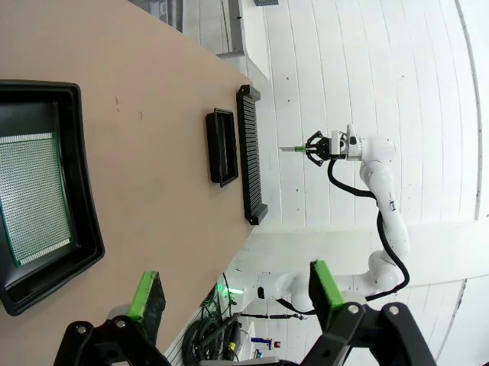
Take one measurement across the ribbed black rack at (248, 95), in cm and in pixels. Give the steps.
Real size: about 47.6 cm
Opposite edges: (247, 84), (256, 224)
Size in pixels = sqrt((256 - 247)^2 + (224 - 84)^2) = 140 px
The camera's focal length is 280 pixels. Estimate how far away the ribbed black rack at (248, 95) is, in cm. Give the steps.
Distance = focal length * real size / size in pixels = 280 * 47.6 / 140 = 95.2 cm
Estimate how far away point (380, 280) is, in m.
0.84
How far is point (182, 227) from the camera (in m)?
0.52
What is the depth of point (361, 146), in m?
0.85
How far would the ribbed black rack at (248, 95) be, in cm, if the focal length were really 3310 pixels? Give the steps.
Distance = focal length * real size / size in pixels = 3310 * 47.6 / 140 = 1125.4 cm
